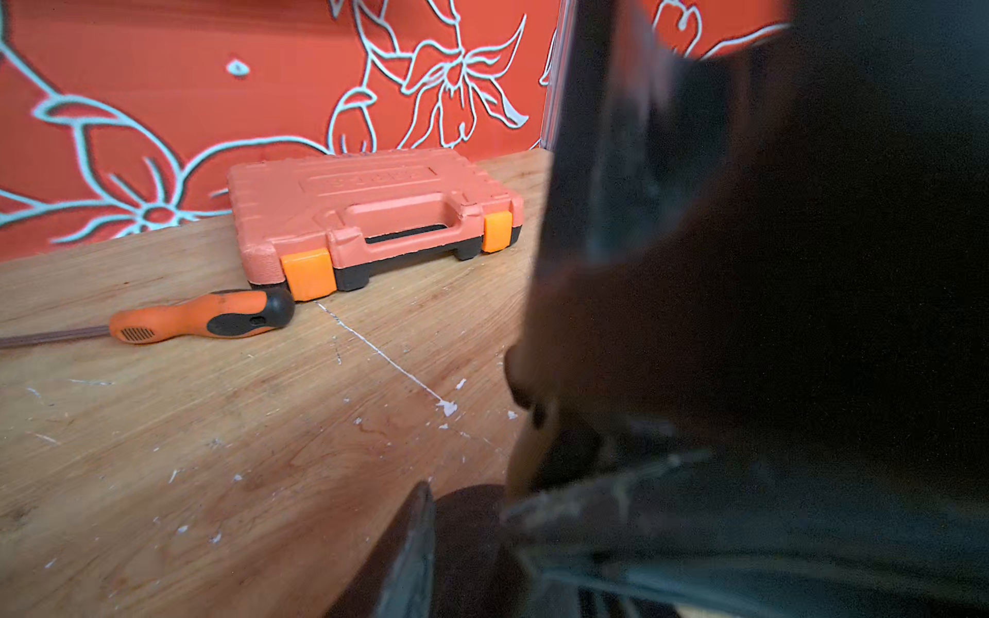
- If the orange tool case located at column 327, row 215 gets towed away from the middle of the image, which side goes first, left or right?
- Left.
- To push the orange tool case located at column 327, row 215 off the farther of the photo's left and right edges, which side of it do I poke, left or right?
- Left.
